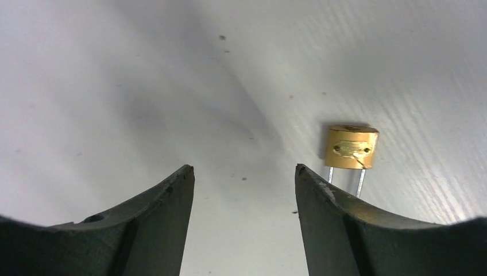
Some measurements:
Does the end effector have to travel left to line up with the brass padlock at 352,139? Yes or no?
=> no
